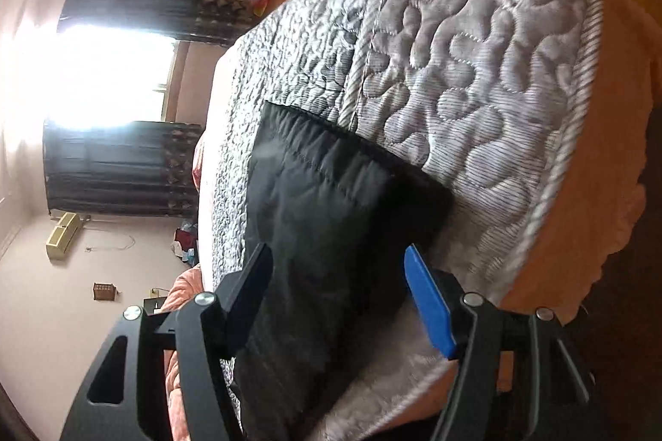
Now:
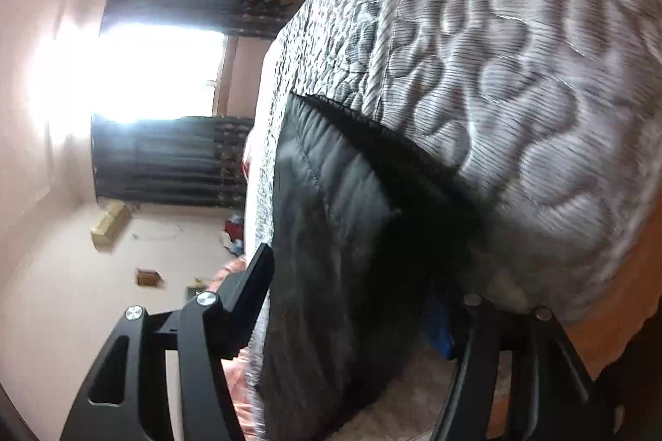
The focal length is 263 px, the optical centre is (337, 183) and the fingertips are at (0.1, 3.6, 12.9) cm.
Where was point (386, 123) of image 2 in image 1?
[360, 133]
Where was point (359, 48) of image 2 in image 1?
[336, 70]
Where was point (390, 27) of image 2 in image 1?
[365, 55]
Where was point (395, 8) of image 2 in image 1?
[370, 41]
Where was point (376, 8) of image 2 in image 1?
[353, 37]
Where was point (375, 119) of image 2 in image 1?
[351, 130]
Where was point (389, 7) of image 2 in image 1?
[365, 39]
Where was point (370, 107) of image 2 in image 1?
[346, 119]
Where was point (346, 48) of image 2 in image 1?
[322, 67]
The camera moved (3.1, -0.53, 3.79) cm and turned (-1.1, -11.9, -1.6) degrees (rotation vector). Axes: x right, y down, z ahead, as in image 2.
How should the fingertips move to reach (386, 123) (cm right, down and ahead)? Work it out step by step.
In image 1: (360, 133)
Lens distortion: small
With the camera's turn undone = (360, 133) rotated by (1.1, 11.9, 1.6) degrees = (419, 127)
Parallax in x = 419 - 386 = 33 px
Pixels from centre = 419 - 337 = 82 px
Depth = (focal length * move right - pixels from centre * move ahead) / parallax = (263 * 3.1 - 82 * 3.79) / 33 = (815.3 - 310.78) / 33 = 504.52 / 33 = 15.3 cm
Right of the camera = (x - centre x) * depth / focal length = (386 - 337) * 15.3 / 263 = 2.9 cm
Down from the camera = (y - centre y) * depth / focal length = (123 - 183) * 15.3 / 263 = -3.5 cm
From the fingertips = (right, down, depth) - fingertips = (2.9, -3.5, 15.3) - (0.1, 3.6, 12.9) = (2.8, -7.1, 2.4) cm
Would closing now pinch that exact spot? no
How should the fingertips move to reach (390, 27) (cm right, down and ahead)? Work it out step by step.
In image 1: (365, 55)
Lens distortion: too large to triangulate
Estimated depth: about 14.6 cm
Right of the camera: about 3.4 cm
Down from the camera: about -10.1 cm
From the fingertips = (right, down, depth) - fingertips = (3.4, -10.1, 14.6) - (0.1, 3.6, 12.9) = (3.3, -13.7, 1.7) cm
Would closing now pinch that exact spot? no
